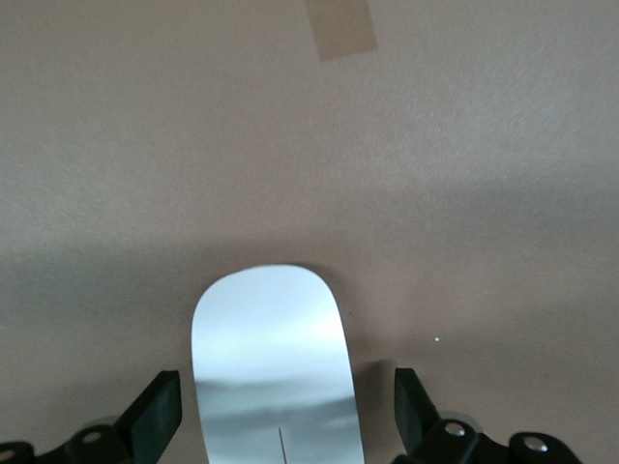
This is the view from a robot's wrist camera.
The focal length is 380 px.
Q1. Is a mouse in the frame? (Y/N)
A1. Y.

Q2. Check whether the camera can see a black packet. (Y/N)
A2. N.

